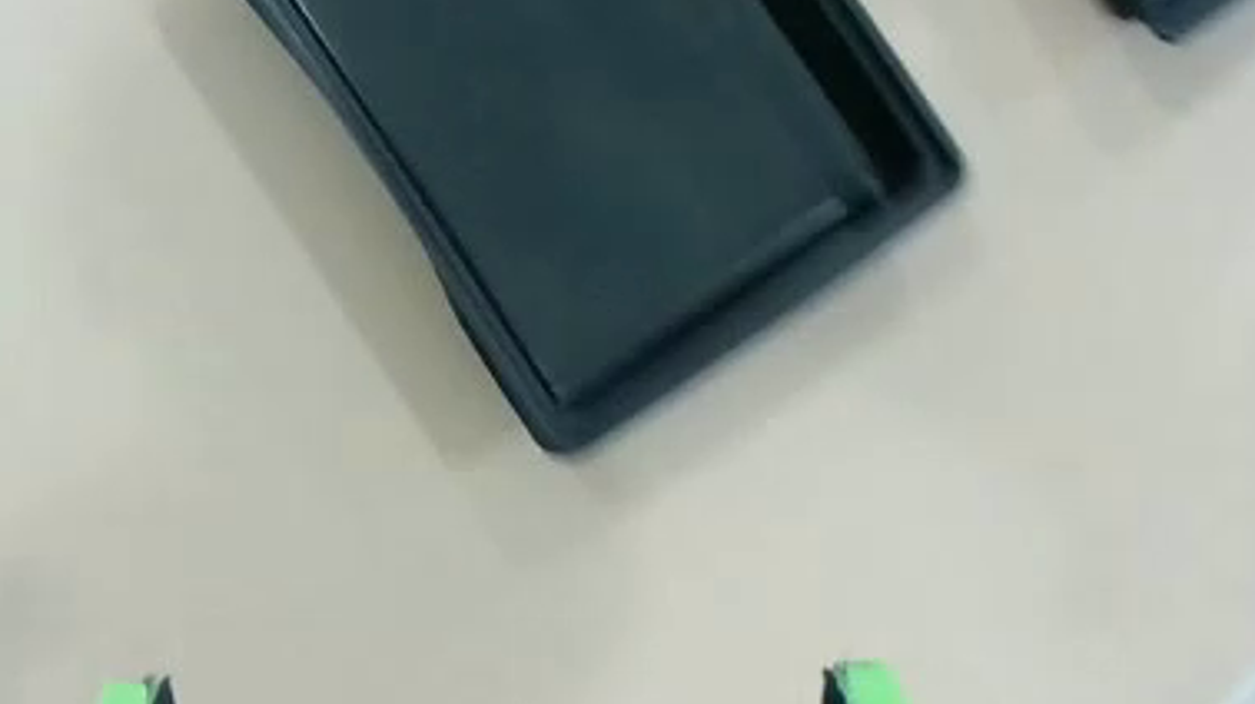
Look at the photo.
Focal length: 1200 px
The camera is 32cm above the tabletop.
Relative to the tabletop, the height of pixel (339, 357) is 0cm.
